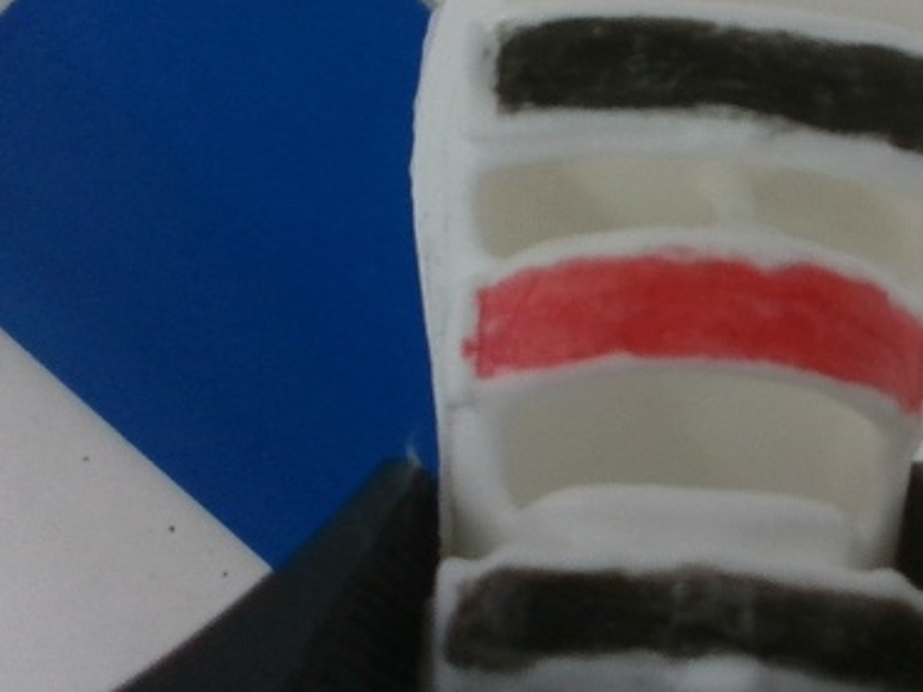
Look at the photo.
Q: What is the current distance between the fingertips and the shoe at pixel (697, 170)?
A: Around 4.9 cm to the shoe at pixel (697, 170).
